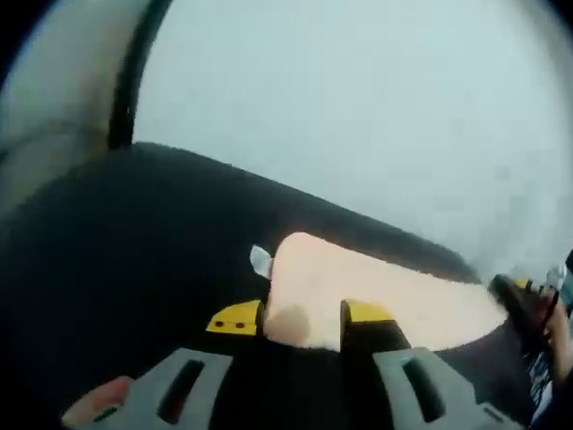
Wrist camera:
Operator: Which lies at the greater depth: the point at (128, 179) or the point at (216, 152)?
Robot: The point at (216, 152)
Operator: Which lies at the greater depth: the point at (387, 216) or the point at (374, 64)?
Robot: The point at (387, 216)
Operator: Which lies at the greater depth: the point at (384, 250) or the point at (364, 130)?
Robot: The point at (364, 130)
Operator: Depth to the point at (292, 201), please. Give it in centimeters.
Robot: Around 42.8 centimeters
